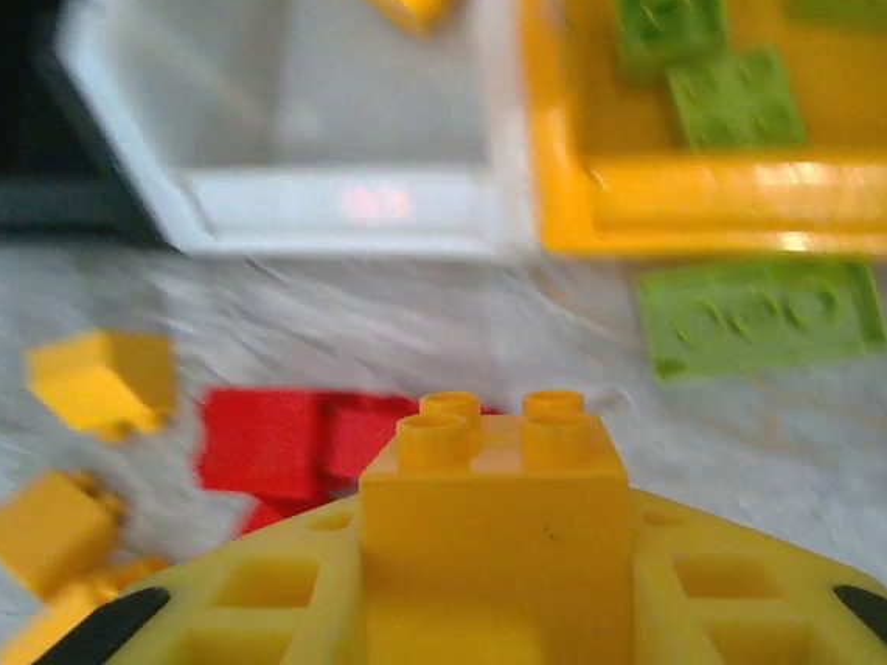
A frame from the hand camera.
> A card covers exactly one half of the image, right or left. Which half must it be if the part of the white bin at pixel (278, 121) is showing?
right
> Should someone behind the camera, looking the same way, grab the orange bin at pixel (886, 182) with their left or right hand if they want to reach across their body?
left
